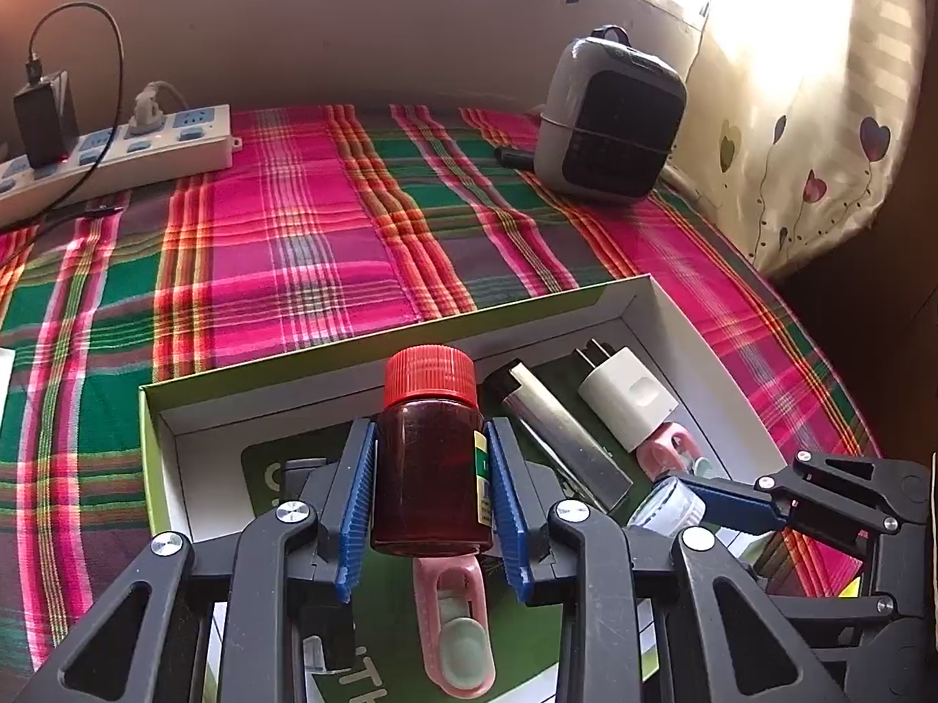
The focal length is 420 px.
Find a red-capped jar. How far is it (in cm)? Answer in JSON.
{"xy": [433, 507], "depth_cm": 9.7}
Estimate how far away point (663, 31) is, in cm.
40.7
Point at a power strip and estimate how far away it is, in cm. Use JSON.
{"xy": [196, 141], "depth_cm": 24.5}
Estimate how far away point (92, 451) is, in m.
0.125
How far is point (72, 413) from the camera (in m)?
0.132
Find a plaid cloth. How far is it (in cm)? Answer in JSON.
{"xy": [345, 221], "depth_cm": 25.0}
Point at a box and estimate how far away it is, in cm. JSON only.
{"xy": [219, 430], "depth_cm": 14.6}
